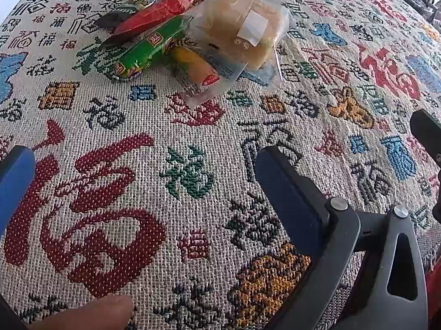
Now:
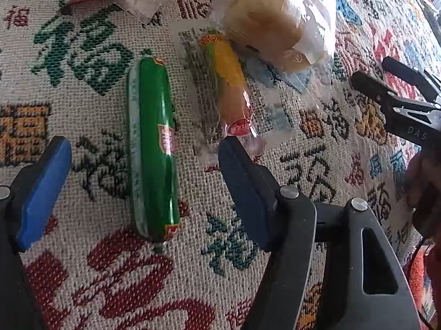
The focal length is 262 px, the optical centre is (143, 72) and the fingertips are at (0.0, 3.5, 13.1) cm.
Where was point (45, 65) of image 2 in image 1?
[80, 65]
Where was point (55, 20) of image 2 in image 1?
[91, 46]
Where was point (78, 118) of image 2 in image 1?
[94, 89]
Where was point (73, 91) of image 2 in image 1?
[94, 77]
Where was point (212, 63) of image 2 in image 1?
[178, 53]
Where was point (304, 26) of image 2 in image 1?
[243, 21]
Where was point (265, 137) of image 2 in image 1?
[224, 108]
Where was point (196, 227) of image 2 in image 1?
[157, 155]
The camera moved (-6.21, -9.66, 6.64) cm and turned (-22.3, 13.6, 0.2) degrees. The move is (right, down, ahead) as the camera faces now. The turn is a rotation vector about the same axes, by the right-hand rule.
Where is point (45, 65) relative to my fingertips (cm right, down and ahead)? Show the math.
In image 1: (80, 65)
Lens distortion: small
With the camera's turn undone = (80, 65) rotated by (22.3, -13.6, -0.2) degrees = (-3, -50)
Disparity in y = -50 - 65 = -115 px
Pixels from centre = -50 - 72 = -122 px
Depth = (focal length × move down - pixels from centre × move ahead) / disparity = (262 × (-9.66) - (-122) × 6.64) / (-115) = (-2530.92 - (-810.08)) / (-115) = -1720.84 / (-115) = 15.0 cm
Right of the camera ≈ -6.0 cm
Down from the camera ≈ -0.5 cm
Offset = (right, down, depth) - fingertips = (-6.0, -0.5, 15.0) - (0.0, 3.5, 13.1) = (-6.0, -4.0, 1.9) cm
Would the fingertips close on that exact spot? no
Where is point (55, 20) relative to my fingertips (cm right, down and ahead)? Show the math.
In image 1: (91, 46)
Lens distortion: small
With the camera's turn undone = (91, 46) rotated by (22.3, -13.6, -0.2) degrees = (8, -75)
Disparity in y = -75 - 20 = -95 px
Pixels from centre = -75 - 72 = -147 px
Depth = (focal length × move down - pixels from centre × move ahead) / disparity = (262 × (-9.66) - (-147) × 6.64) / (-95) = (-2530.92 - (-976.08)) / (-95) = -1554.84 / (-95) = 16.4 cm
Right of the camera ≈ -5.8 cm
Down from the camera ≈ -3.5 cm
Offset = (right, down, depth) - fingertips = (-5.8, -3.5, 16.4) - (0.0, 3.5, 13.1) = (-5.8, -7.0, 3.3) cm
Would the fingertips close on that exact spot? no
